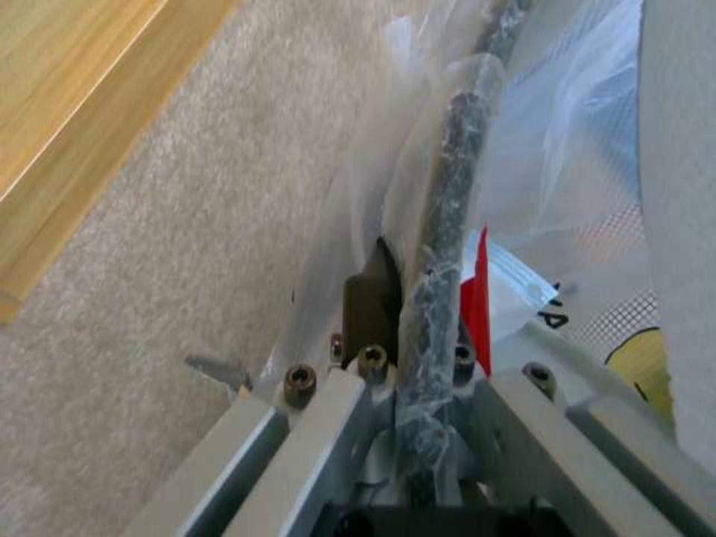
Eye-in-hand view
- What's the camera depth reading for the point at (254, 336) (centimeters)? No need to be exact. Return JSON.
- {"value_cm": 39}
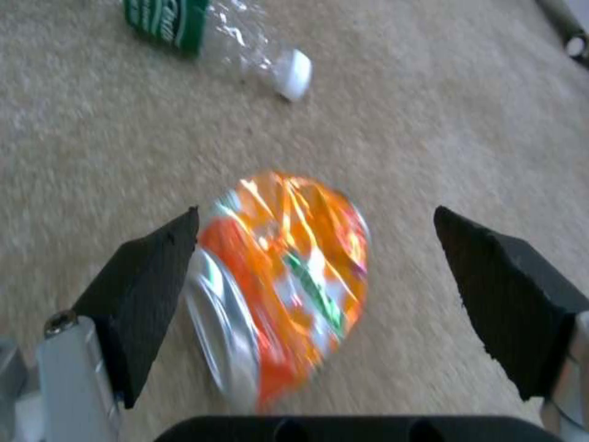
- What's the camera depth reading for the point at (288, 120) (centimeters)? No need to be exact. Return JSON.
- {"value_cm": 27}
